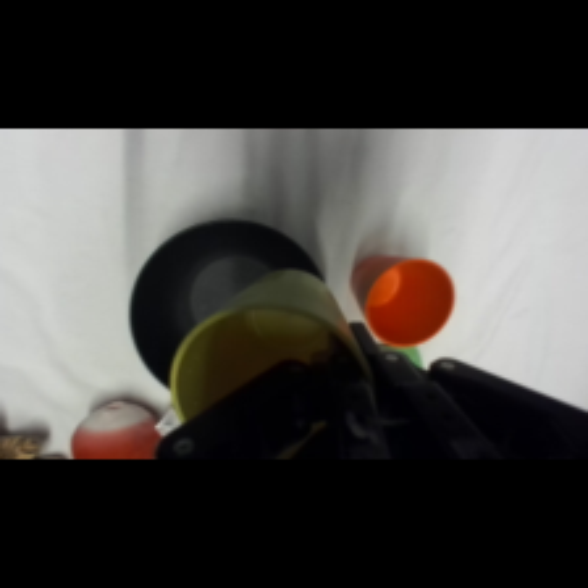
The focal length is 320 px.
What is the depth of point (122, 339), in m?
0.336
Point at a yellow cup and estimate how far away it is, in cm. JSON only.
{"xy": [255, 347], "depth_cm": 18.6}
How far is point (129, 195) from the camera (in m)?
0.299
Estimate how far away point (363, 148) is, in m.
0.310
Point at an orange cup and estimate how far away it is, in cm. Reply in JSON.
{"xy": [408, 300], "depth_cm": 32.0}
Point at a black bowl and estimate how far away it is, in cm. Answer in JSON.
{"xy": [198, 282], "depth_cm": 32.0}
